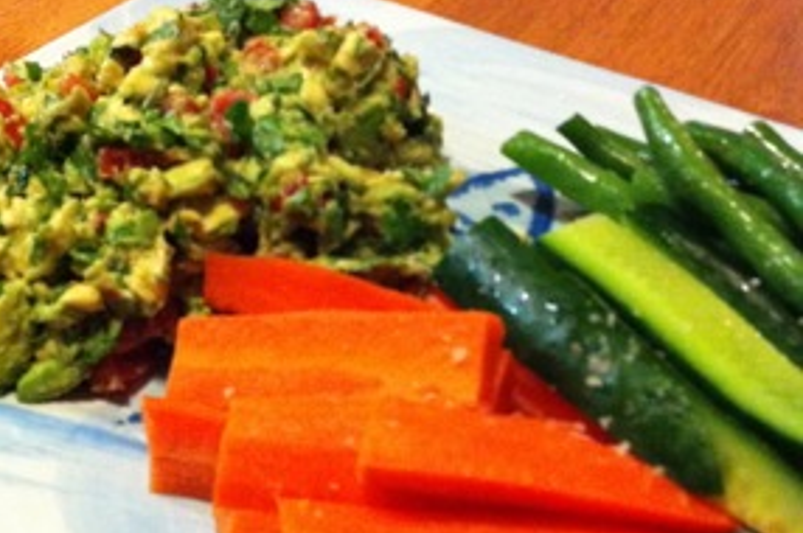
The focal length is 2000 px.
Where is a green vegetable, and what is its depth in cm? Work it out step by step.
Position in the image: (585, 352)
Edge pixels: (459, 237), (722, 478)
Apparent size = sqrt((722 - 459)^2 + (478 - 237)^2) = 357 px
Actual size: about 6.6 cm
Depth = focal length * actual size / apparent size = 2000 * 6.6 / 357 = 37.0 cm
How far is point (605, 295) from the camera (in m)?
0.383
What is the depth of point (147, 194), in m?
0.395
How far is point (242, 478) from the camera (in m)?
0.356
